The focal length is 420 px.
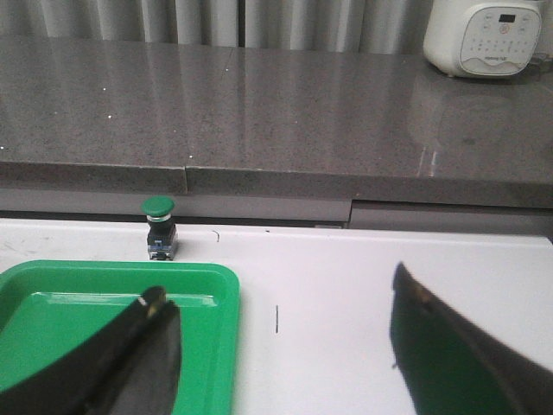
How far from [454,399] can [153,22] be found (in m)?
1.076

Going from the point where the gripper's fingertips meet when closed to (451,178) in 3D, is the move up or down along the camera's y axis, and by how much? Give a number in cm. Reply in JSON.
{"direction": "up", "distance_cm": 5.7}

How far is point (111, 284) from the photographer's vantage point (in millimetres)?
480

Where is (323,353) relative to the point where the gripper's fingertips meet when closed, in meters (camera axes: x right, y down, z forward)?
(0.047, 0.126, 0.317)

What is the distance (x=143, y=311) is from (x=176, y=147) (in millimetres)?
516

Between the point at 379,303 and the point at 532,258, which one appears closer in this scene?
the point at 379,303

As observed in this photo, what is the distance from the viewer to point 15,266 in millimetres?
477

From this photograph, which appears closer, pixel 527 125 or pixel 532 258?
pixel 532 258

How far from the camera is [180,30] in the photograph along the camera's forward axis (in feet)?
3.341

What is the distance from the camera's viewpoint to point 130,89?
760mm

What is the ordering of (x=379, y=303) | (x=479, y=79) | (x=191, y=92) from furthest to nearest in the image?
(x=479, y=79) → (x=191, y=92) → (x=379, y=303)

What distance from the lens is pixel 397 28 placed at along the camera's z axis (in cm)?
103.5

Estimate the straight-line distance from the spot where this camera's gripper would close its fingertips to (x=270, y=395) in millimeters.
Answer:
313

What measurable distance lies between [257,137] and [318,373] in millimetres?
345

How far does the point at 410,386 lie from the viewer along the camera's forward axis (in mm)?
103

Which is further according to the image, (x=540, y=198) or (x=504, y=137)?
(x=504, y=137)

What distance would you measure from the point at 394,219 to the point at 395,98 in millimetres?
295

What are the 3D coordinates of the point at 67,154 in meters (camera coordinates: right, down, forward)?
(-0.269, -0.056, 0.561)

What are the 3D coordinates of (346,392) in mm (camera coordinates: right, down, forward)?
(67, 181, 399)

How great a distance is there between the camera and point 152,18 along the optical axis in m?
1.001

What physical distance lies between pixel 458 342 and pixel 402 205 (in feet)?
1.751

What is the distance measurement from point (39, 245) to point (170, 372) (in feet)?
1.702

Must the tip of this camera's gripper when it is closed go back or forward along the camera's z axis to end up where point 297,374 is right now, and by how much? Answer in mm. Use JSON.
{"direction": "forward", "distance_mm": 294}

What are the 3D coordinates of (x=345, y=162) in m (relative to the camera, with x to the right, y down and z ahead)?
(0.097, -0.048, 0.581)

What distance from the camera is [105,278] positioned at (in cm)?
47.8

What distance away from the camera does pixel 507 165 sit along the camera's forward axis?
1.956 ft

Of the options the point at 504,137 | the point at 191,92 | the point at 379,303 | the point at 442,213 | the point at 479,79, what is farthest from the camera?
the point at 479,79
